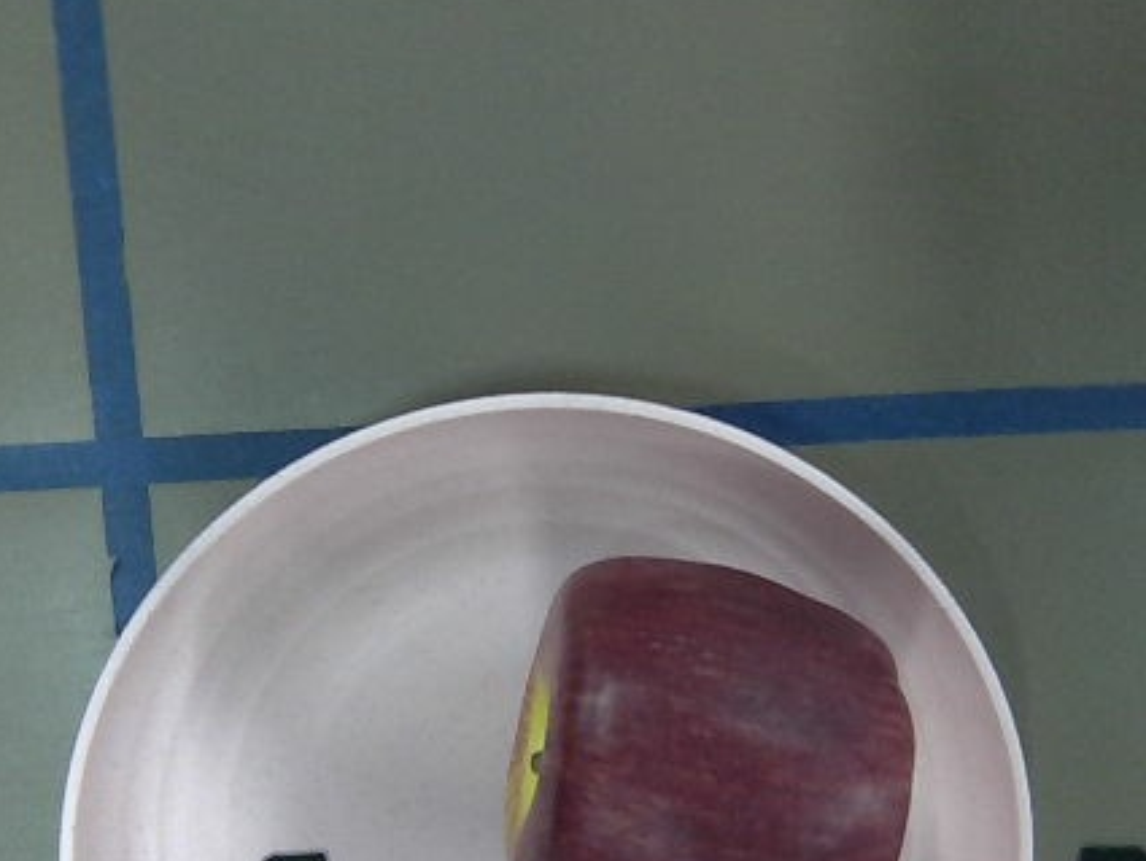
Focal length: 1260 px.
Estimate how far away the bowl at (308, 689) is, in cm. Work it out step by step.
Physical size: about 19.3 cm
Opposite edges: (66, 815), (1028, 815)
Apparent size = 1028 - 66 = 962 px
Distance from the camera = focal length * physical size / apparent size = 1260 * 19.3 / 962 = 25.3 cm
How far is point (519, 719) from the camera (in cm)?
27.4
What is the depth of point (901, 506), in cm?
27.5
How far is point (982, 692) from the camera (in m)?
0.25
